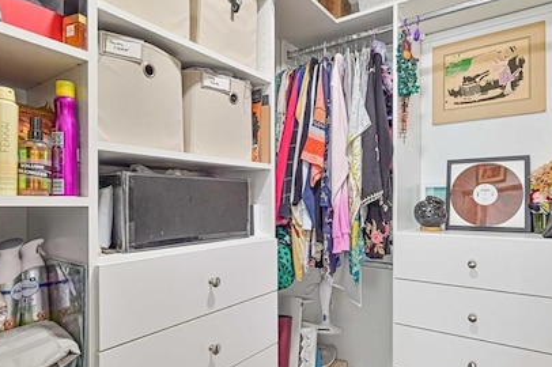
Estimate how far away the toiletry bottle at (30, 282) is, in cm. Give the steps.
Edges: (30, 240), (30, 323)
Actual size ≈ 19.4 cm
Size in pixels = 323 - 240 = 83 px
Focal length ≈ 360 px
Depth = focal length * actual size / size in pixels = 360 * 19.4 / 83 = 84.1 cm
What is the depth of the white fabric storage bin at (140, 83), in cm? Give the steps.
Edges: (140, 40), (140, 146)
Actual size ≈ 28.3 cm
Size in pixels = 146 - 40 = 106 px
Depth = focal length * actual size / size in pixels = 360 * 28.3 / 106 = 96.1 cm
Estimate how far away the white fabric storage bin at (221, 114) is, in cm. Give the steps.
Edges: (217, 72), (217, 157)
Actual size ≈ 28.0 cm
Size in pixels = 157 - 72 = 85 px
Depth = focal length * actual size / size in pixels = 360 * 28.0 / 85 = 118.6 cm
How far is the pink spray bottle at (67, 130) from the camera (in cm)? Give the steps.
Edges: (66, 80), (65, 196)
Actual size ≈ 26.5 cm
Size in pixels = sqrt((66 - 65)^2 + (196 - 80)^2) = 116 px
Depth = focal length * actual size / size in pixels = 360 * 26.5 / 116 = 82.2 cm
